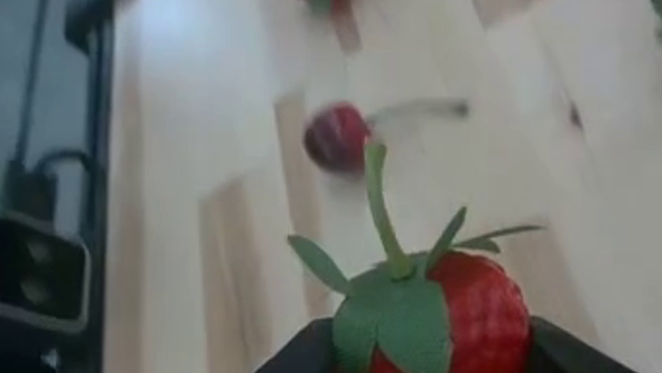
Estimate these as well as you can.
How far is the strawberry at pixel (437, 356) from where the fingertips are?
Something like 2.1 cm.
